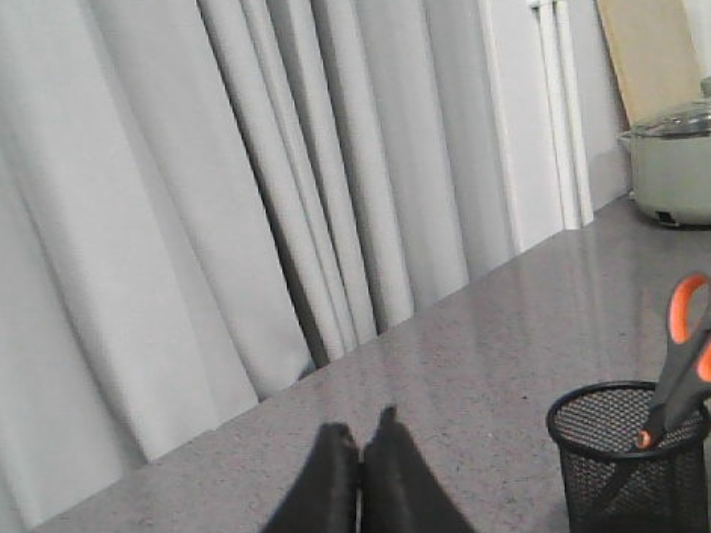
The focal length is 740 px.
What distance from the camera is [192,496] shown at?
62.2 cm

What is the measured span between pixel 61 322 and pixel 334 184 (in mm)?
337

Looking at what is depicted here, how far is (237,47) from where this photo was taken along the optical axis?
0.738 metres

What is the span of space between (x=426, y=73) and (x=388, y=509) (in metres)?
0.887

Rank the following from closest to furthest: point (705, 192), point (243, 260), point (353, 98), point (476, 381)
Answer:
point (476, 381)
point (243, 260)
point (353, 98)
point (705, 192)

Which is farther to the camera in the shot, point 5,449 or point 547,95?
point 547,95

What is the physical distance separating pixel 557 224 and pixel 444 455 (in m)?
0.647

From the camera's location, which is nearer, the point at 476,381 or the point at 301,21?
the point at 476,381

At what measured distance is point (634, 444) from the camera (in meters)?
0.458

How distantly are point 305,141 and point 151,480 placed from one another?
0.392 m

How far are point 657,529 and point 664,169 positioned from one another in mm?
736

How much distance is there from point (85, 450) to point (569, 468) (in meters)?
0.428

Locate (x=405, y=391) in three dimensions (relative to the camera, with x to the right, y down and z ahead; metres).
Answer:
(0.049, 0.123, 0.729)

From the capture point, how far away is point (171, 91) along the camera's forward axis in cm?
71.3

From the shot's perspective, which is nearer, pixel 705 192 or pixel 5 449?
pixel 5 449

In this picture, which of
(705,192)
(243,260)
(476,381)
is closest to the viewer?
(476,381)

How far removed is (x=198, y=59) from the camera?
722mm

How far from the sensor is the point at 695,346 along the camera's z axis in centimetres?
42.7

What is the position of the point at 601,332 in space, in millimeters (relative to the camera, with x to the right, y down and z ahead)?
(256, 69, 773)

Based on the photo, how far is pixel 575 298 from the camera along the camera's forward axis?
877 mm

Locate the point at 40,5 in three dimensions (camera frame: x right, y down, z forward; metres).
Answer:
(-0.254, -0.210, 0.606)

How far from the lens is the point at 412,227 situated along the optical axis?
971 millimetres

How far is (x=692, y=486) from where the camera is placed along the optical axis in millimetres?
405
